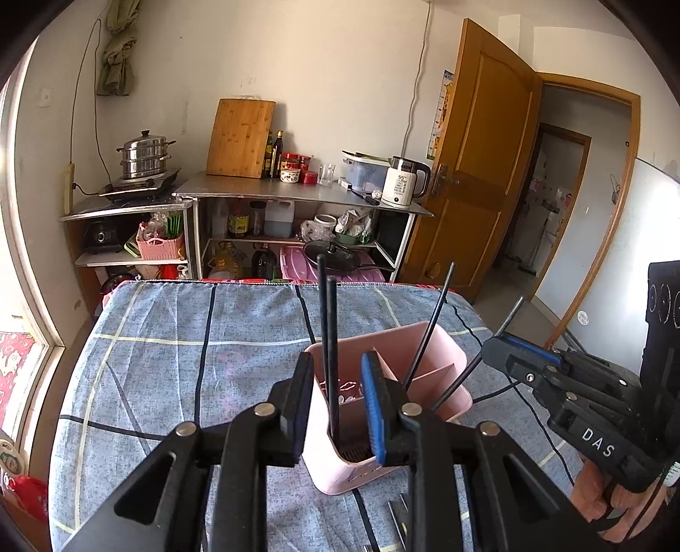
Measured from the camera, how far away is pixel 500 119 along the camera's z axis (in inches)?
41.11

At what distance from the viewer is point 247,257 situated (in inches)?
58.95

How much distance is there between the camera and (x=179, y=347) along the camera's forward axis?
324 millimetres

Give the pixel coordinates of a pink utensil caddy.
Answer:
(429, 352)

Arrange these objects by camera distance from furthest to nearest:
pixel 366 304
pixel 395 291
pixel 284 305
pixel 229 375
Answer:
1. pixel 395 291
2. pixel 366 304
3. pixel 284 305
4. pixel 229 375

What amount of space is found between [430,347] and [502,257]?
3364 mm

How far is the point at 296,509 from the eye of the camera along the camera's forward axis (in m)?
0.187

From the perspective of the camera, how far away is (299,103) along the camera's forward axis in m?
1.131

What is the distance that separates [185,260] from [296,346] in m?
0.908

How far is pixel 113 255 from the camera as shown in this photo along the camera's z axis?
0.899 meters

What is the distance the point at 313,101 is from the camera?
1141mm

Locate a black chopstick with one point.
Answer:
(512, 312)

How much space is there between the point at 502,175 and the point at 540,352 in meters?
1.664

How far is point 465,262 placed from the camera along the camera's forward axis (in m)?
1.621

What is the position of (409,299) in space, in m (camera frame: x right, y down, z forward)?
(0.155, 0.017, 0.534)

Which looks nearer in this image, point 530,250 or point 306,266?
point 306,266

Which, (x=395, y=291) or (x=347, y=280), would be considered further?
(x=347, y=280)

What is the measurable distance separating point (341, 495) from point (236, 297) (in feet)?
1.156

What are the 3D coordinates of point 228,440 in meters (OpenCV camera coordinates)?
(-0.031, 0.043, 0.063)
